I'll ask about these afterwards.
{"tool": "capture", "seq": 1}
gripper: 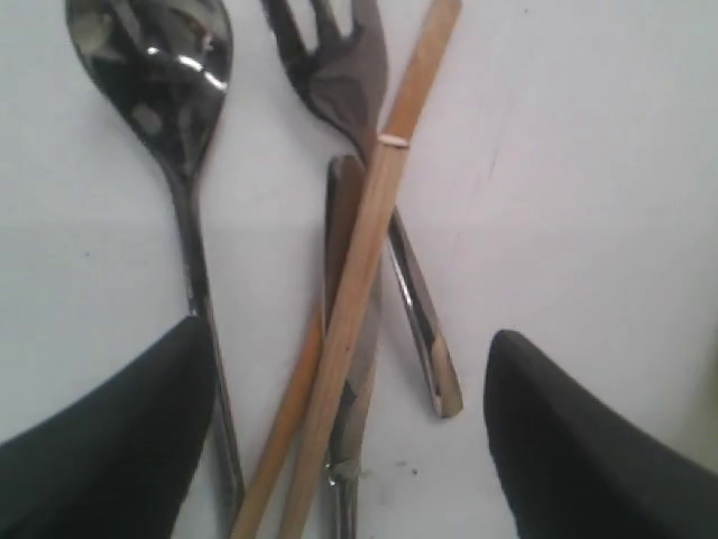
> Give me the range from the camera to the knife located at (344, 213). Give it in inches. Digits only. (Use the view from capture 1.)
5.5
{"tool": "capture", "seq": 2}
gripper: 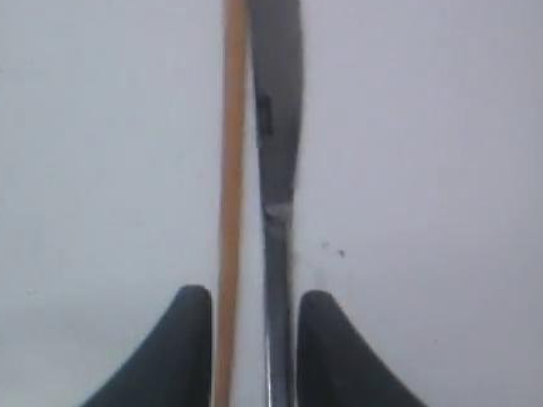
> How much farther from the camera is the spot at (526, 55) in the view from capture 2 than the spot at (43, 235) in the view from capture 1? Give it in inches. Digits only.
3.7
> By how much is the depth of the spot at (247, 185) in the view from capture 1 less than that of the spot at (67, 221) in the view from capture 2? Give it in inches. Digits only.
2.5
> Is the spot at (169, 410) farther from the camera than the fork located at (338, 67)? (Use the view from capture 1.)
No
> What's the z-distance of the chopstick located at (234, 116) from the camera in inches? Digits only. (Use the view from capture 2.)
8.1
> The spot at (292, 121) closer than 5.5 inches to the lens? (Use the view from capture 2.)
No
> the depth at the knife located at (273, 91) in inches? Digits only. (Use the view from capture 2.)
8.2
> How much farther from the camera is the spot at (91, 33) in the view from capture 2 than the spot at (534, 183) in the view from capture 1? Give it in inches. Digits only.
1.1
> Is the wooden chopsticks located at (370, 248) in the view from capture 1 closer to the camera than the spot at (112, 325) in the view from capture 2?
Yes
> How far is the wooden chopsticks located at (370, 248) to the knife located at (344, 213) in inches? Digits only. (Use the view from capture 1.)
0.4
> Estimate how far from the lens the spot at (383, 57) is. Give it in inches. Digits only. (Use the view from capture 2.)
8.4
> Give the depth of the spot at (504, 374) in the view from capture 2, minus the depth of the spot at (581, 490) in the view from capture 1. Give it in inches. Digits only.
6.5
